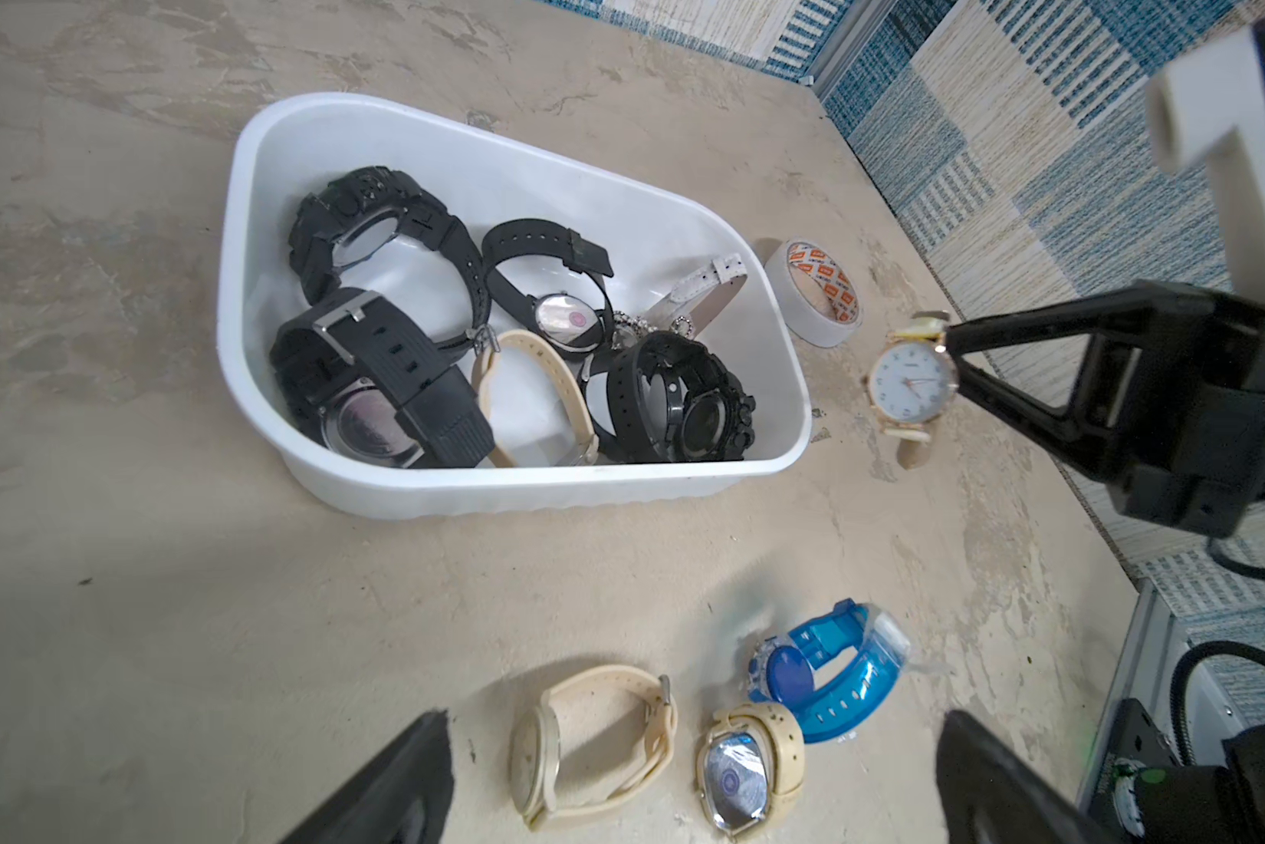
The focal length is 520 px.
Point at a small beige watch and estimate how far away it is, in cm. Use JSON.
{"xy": [914, 372], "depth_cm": 20.0}
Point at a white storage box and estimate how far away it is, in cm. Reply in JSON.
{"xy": [316, 136], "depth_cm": 19.7}
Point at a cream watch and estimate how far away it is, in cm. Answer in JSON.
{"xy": [750, 759], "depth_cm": 21.2}
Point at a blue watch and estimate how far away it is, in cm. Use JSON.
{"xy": [832, 708], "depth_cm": 20.8}
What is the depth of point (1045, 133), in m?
0.546
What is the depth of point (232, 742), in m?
0.157
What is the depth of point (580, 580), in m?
0.235
